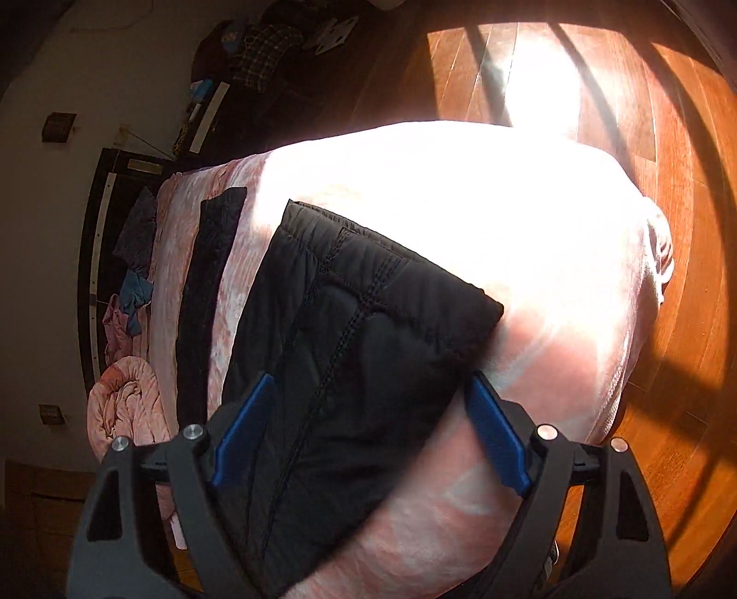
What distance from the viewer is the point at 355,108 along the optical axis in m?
0.908

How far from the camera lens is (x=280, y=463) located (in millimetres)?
154

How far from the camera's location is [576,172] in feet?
0.307

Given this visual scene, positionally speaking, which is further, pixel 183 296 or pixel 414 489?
pixel 183 296

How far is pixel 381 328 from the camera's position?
0.390 feet

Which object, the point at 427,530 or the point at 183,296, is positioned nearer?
the point at 427,530

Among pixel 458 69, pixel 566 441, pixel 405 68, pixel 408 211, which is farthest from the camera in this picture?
pixel 405 68

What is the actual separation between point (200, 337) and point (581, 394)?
0.402 metres

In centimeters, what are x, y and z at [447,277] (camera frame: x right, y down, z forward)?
(3.0, -1.0, 10.7)

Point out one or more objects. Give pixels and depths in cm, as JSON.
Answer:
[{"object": "bed", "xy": [530, 221], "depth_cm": 10.5}]

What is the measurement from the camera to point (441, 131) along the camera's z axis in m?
0.144

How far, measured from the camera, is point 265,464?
0.167m

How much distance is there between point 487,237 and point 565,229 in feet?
0.121

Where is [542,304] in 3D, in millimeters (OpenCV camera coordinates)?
(69, 1, 98)

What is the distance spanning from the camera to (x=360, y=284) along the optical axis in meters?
0.136

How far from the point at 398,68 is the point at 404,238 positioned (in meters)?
1.058

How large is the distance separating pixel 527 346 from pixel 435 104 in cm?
85.0

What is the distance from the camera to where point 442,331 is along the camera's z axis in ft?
0.330
